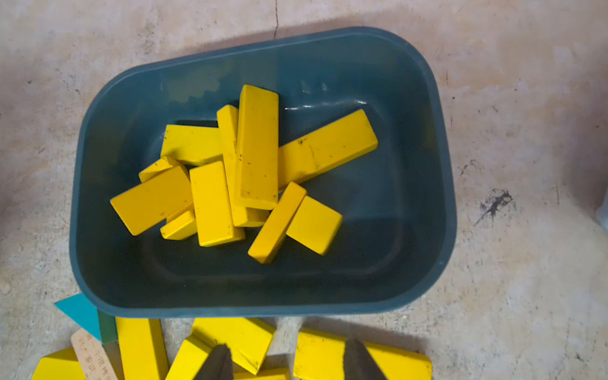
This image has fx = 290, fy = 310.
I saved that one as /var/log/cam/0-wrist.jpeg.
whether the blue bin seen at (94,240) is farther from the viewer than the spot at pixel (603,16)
No.
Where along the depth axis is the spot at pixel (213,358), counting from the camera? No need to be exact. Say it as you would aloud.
Eight centimetres.
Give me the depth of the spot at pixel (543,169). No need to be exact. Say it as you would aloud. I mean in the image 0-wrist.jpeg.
Twenty-three centimetres.
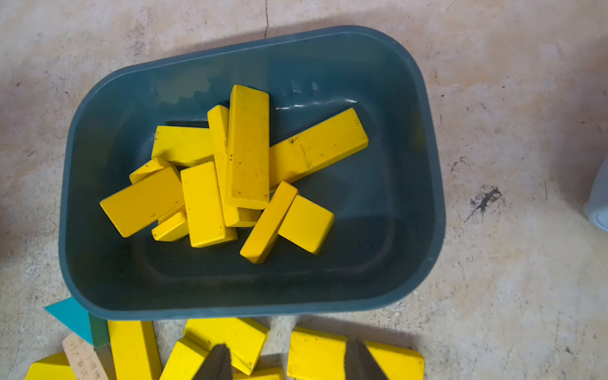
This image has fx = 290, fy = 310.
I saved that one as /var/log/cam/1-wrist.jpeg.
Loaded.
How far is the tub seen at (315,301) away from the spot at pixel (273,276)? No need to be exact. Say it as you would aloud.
Seven centimetres.
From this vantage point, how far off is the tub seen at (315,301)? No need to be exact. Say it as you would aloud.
Sixteen centimetres.
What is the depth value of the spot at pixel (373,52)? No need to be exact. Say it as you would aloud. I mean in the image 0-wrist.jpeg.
Twenty centimetres.
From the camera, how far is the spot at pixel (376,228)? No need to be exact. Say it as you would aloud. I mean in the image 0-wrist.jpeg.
Twenty-three centimetres.
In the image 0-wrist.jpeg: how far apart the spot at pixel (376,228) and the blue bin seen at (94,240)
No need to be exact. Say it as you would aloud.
Twenty-one centimetres.
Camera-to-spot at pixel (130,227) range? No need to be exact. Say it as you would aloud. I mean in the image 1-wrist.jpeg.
Twenty centimetres.
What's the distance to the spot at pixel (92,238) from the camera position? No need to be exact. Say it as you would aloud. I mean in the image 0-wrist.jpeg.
Nineteen centimetres.
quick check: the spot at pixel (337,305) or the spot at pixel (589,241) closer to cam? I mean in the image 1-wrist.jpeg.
The spot at pixel (337,305).
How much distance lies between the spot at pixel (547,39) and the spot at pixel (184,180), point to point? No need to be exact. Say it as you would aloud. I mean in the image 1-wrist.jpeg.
Thirty-one centimetres.
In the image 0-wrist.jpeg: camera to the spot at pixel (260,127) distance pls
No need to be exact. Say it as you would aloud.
Twenty-two centimetres.
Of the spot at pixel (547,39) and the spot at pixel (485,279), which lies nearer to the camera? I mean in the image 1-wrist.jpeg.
The spot at pixel (485,279).
